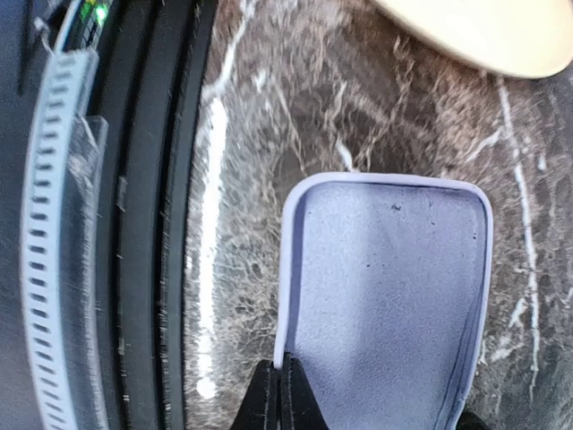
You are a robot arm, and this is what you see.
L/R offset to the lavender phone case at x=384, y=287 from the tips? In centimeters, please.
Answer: The off-center distance of the lavender phone case at x=384, y=287 from the gripper centerline is 4.6 cm right.
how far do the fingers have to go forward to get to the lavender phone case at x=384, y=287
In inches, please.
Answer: The approach depth from the fingertips to the lavender phone case at x=384, y=287 is about 1.5 in.
